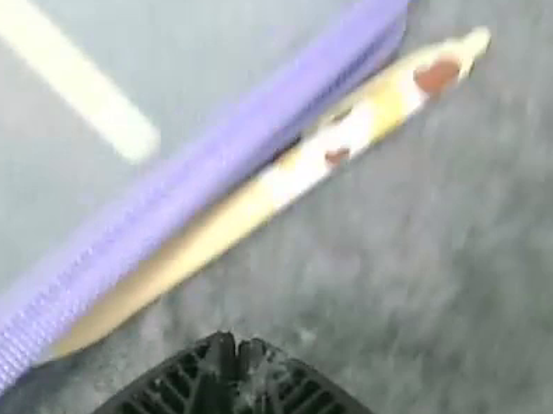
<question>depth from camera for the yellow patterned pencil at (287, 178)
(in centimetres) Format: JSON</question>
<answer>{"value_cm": 16.1}</answer>
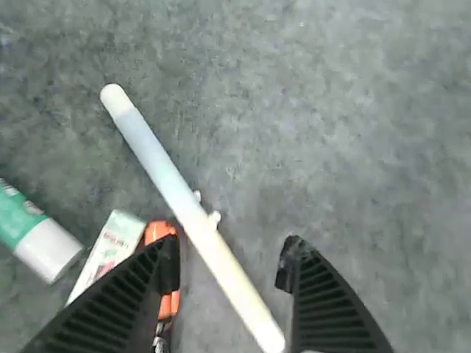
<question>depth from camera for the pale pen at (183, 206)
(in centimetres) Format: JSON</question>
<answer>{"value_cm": 17.5}</answer>
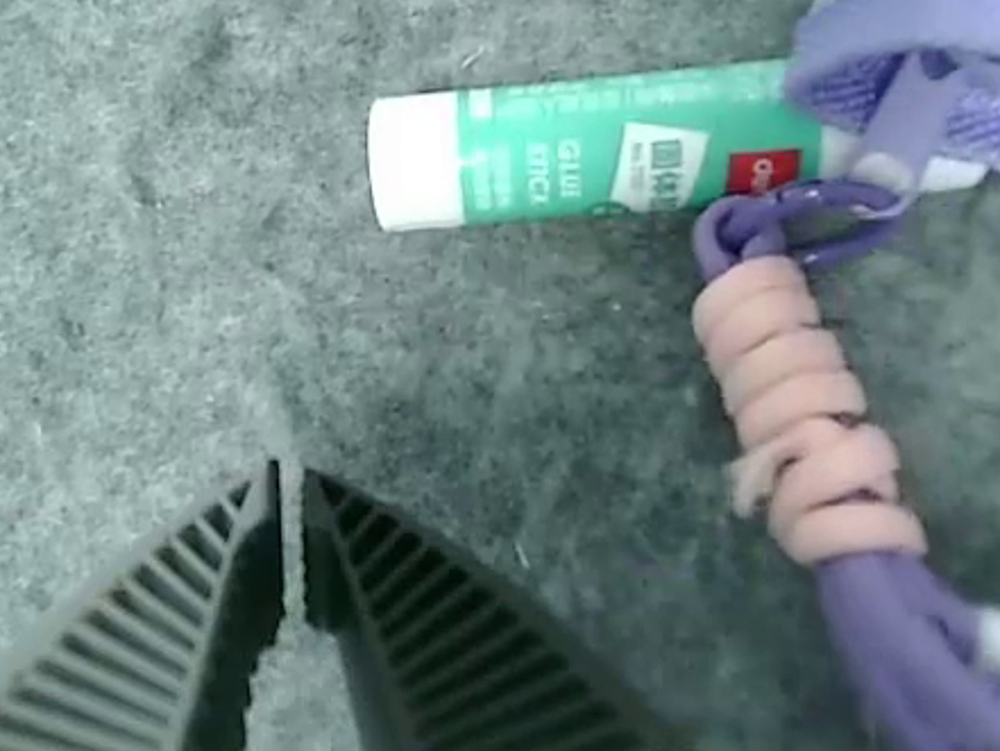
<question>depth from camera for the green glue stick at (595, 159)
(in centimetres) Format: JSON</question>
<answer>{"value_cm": 13.7}</answer>
